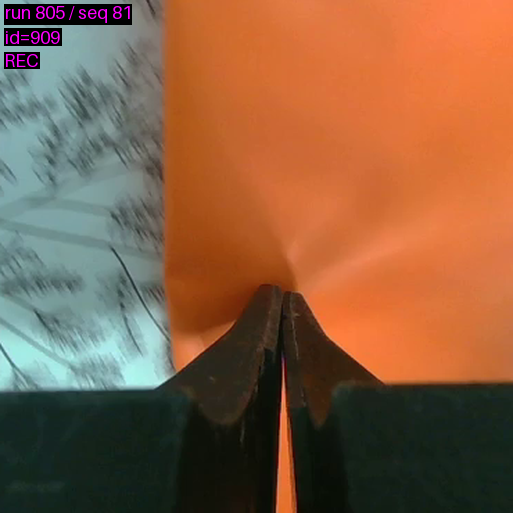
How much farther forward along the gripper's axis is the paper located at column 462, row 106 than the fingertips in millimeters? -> 52 millimeters.
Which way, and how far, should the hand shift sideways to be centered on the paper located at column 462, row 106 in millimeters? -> Right: 54 millimeters.
